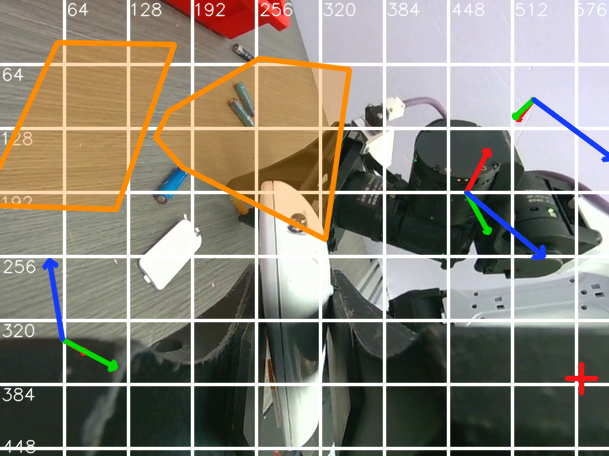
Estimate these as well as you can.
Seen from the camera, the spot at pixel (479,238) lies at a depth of 306 millimetres.
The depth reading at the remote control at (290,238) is 103 millimetres.
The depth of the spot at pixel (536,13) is 639 millimetres.
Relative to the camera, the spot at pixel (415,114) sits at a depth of 734 millimetres.
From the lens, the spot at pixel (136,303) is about 243 millimetres away.
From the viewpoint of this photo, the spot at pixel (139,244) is 258 millimetres away.
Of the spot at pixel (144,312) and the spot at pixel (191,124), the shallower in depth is the spot at pixel (144,312).
